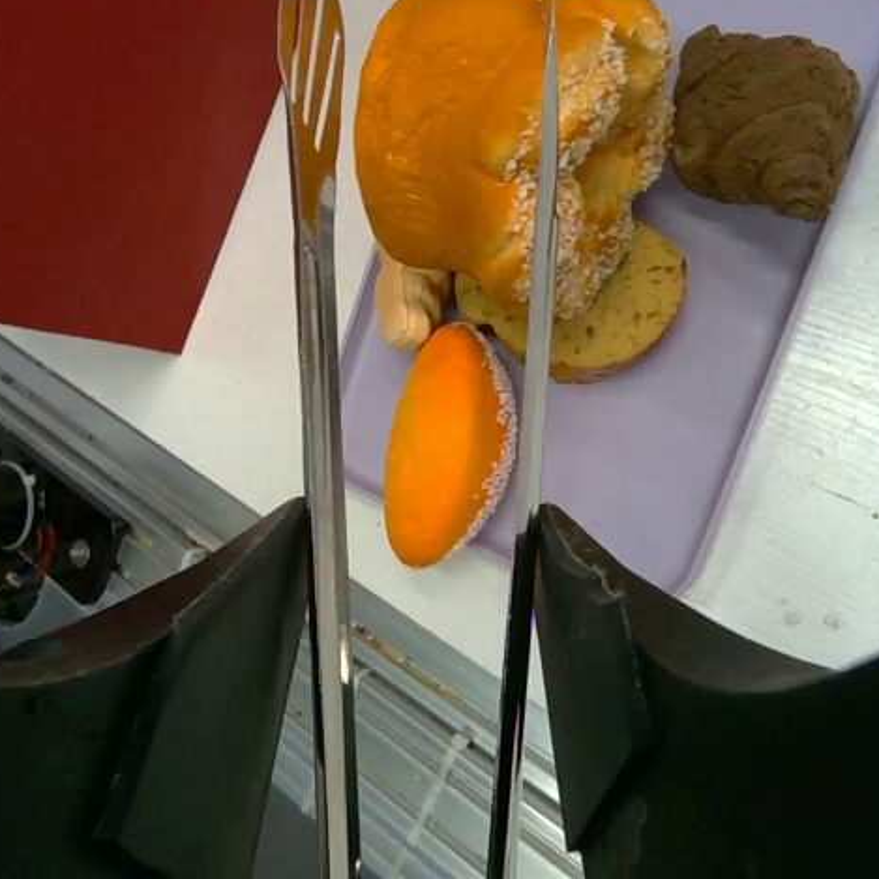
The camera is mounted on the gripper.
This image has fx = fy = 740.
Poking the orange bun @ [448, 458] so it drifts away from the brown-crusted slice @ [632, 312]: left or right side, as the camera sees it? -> Right
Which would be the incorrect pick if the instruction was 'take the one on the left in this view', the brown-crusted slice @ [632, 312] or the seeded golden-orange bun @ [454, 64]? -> The brown-crusted slice
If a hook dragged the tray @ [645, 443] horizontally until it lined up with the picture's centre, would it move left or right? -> Left
